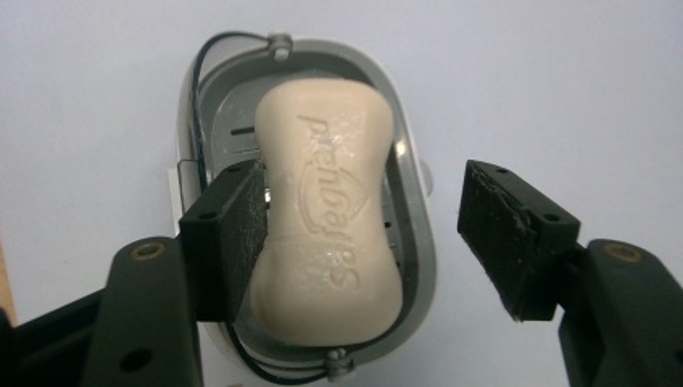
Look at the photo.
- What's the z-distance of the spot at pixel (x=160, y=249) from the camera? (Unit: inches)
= 2.9
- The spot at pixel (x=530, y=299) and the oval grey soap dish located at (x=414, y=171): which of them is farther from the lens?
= oval grey soap dish located at (x=414, y=171)
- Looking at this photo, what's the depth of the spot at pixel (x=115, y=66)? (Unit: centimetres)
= 17.2
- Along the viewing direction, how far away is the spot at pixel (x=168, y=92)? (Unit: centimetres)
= 17.3
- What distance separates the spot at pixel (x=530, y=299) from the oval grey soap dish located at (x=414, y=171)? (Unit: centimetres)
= 6.4
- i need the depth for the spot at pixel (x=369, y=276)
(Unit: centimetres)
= 10.5
